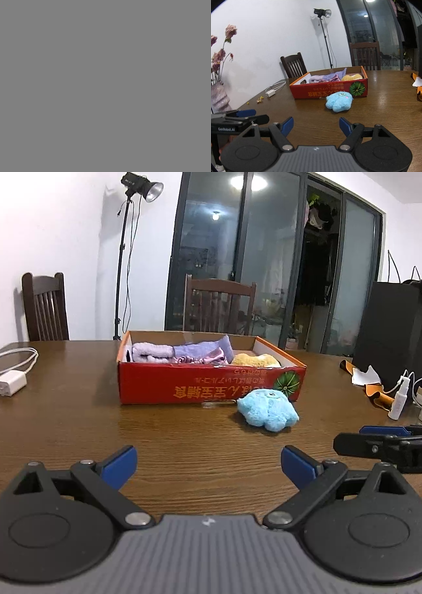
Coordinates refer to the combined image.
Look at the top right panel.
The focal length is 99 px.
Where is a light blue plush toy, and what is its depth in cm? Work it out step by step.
Position in the image: (338, 102)
Opposite edges: (325, 104), (353, 98)
Apparent size = sqrt((353 - 325)^2 + (104 - 98)^2) = 29 px
Physical size: about 9.3 cm
Depth = focal length * physical size / apparent size = 99 * 9.3 / 29 = 31.7 cm
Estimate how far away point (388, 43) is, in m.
1.349
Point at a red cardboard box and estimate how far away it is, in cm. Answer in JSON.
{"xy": [329, 91], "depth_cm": 36.7}
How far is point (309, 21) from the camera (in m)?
1.466
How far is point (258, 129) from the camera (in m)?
0.074
